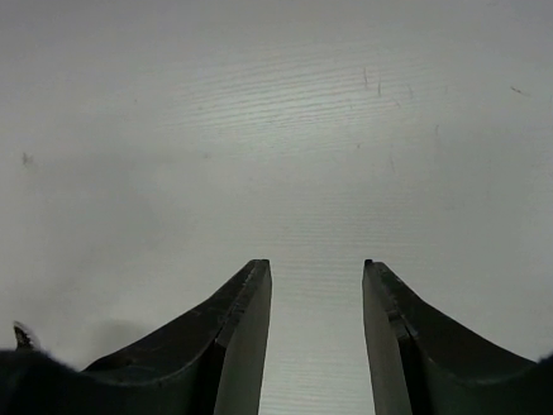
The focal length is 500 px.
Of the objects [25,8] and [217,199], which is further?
[25,8]

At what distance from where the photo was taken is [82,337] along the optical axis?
47.8cm

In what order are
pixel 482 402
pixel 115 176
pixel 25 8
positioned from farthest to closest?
pixel 25 8
pixel 115 176
pixel 482 402

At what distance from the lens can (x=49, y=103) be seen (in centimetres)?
47.7

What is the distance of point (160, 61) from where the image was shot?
419 millimetres

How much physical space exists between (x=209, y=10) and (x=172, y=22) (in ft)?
0.117

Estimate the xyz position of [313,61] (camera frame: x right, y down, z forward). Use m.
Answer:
(0.027, -0.106, 0.360)

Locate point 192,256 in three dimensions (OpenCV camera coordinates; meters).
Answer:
(-0.068, 0.040, 0.418)

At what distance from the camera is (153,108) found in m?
0.425

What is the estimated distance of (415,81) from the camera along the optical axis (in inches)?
12.95

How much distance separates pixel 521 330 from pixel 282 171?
7.80 inches

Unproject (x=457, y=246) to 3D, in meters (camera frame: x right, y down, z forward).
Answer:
(0.121, 0.026, 0.324)

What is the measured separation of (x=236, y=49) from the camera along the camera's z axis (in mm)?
387

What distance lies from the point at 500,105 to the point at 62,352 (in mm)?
441

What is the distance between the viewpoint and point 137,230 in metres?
0.442

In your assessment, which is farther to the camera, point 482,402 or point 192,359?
point 192,359

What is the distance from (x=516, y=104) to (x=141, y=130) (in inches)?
11.66

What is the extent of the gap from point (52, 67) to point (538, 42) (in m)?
0.410

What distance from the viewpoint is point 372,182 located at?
0.347 metres

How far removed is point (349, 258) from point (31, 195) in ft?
1.061

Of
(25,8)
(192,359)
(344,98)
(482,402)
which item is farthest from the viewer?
(25,8)

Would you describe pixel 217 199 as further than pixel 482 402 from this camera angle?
Yes

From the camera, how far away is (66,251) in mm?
480
